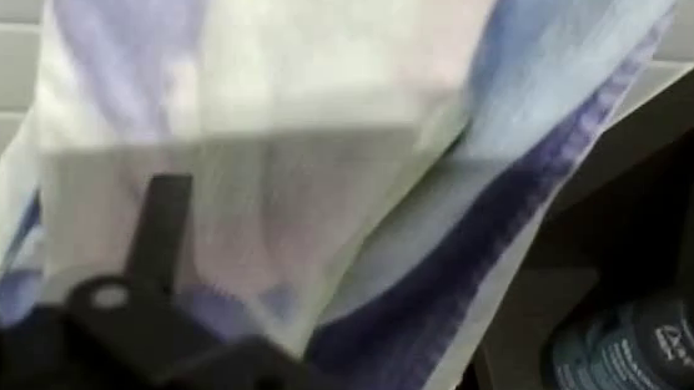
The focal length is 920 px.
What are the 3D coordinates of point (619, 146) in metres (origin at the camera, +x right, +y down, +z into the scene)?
(0.158, -0.029, 0.546)

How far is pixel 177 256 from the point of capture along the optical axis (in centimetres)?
12.9

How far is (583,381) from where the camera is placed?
2.098 ft

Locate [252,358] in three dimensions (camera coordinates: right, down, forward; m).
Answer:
(-0.010, 0.017, 0.097)

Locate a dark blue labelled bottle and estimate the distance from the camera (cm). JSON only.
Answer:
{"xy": [618, 354], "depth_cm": 61.0}

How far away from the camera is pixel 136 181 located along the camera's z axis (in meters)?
0.182

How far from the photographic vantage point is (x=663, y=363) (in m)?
0.575

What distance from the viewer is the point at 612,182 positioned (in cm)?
55.8

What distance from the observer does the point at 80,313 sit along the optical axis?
11.1 cm

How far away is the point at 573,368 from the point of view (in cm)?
64.8

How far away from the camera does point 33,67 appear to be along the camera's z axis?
37.8 cm
